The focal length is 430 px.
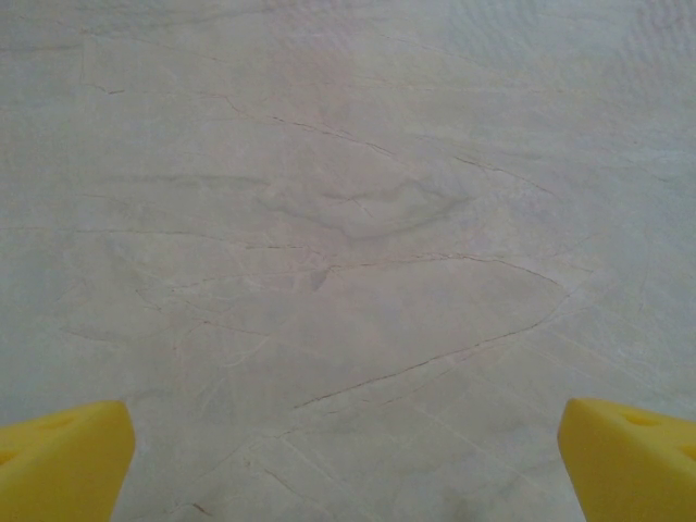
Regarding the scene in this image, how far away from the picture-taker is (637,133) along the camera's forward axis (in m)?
0.238

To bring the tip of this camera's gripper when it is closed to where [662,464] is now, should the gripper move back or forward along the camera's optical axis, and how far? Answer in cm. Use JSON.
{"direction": "back", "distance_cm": 2.7}

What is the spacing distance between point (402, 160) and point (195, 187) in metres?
0.103

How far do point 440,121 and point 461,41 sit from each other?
0.314ft

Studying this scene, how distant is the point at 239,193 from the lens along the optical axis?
201 mm

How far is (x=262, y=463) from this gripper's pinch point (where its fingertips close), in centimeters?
5.5

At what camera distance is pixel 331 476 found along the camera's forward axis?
0.131 m

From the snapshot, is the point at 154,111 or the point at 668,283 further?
the point at 154,111

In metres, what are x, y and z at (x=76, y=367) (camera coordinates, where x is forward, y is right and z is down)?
(0.149, -0.093, 0.037)

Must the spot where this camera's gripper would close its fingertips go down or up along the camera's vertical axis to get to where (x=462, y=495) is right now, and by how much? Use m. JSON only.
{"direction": "down", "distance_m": 0.036}

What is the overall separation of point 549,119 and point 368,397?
195 mm

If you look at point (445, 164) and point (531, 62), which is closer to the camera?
point (445, 164)

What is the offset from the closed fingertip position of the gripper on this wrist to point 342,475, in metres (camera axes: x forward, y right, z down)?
(0.039, -0.001, 0.031)

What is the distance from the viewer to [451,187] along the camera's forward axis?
20.7 cm

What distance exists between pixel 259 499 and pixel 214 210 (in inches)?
4.75

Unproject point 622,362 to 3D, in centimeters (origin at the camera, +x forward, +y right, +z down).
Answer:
(15.6, 10.4, 3.7)

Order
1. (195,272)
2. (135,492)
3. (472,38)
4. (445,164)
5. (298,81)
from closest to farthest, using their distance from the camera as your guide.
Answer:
(135,492) → (195,272) → (445,164) → (298,81) → (472,38)

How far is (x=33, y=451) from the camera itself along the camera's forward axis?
69mm

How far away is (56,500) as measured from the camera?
71mm

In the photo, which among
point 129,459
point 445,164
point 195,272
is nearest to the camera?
point 129,459

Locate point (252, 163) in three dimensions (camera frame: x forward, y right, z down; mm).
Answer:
(213, -44, -49)

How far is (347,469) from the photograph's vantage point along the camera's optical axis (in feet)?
0.434

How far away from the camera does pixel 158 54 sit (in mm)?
271

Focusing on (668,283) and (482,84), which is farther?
(482,84)

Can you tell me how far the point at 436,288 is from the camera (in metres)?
0.173

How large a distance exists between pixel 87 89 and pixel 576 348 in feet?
0.936

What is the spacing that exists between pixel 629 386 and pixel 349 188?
13.8cm
